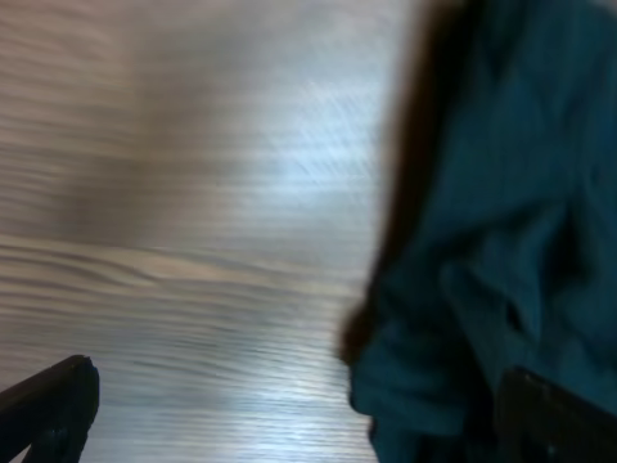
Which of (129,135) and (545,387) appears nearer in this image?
(545,387)

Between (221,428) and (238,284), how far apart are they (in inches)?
3.07

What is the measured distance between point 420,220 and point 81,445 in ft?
0.528

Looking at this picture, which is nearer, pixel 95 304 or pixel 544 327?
pixel 95 304

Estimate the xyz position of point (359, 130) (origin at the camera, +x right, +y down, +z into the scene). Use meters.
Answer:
(0.024, -0.048, 0.201)

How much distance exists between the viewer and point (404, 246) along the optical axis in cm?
21.5

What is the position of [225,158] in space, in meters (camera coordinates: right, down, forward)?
(-0.038, -0.034, 0.193)

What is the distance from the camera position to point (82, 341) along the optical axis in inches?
7.68

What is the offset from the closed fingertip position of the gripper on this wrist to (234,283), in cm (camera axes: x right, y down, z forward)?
(-3.3, -0.9, 10.8)

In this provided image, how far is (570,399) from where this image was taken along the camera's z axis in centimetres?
7.5

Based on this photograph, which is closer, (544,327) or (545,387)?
(545,387)

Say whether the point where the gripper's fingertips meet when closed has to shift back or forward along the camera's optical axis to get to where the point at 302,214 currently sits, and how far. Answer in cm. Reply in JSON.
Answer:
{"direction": "forward", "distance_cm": 10.8}

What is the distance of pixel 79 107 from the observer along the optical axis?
0.585 ft

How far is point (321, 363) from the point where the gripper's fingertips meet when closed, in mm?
128

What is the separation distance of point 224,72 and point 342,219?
88mm

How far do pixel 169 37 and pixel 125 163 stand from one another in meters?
0.058

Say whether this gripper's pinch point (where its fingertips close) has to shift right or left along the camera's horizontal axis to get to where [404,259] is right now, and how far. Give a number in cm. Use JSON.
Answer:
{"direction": "right", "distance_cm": 5.0}

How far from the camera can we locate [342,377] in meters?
0.222

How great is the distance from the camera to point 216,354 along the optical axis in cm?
20.7

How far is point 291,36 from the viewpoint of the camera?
18.9 centimetres

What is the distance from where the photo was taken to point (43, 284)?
0.188m

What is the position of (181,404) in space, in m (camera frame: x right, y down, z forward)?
(-0.064, 0.087, 0.209)

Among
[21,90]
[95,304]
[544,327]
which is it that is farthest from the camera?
[544,327]

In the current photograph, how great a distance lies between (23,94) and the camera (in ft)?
0.570

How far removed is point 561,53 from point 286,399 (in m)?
0.210

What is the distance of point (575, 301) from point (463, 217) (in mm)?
78

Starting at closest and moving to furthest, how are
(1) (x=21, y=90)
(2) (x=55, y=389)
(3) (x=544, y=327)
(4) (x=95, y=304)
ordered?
(2) (x=55, y=389)
(1) (x=21, y=90)
(4) (x=95, y=304)
(3) (x=544, y=327)
